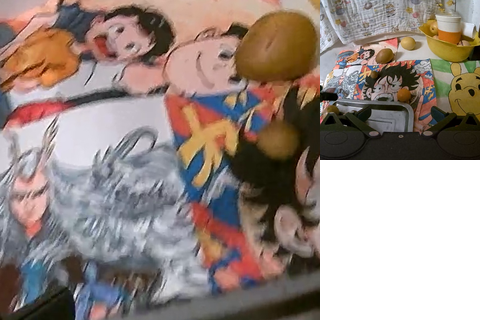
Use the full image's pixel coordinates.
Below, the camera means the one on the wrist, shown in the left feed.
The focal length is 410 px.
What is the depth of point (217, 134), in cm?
29.8
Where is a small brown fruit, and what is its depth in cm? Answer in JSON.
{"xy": [278, 140], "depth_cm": 27.7}
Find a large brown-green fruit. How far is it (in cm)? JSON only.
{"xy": [277, 47], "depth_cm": 28.8}
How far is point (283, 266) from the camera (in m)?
0.26
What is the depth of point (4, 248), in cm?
25.2
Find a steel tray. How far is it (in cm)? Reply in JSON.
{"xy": [257, 301], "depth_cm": 23.5}
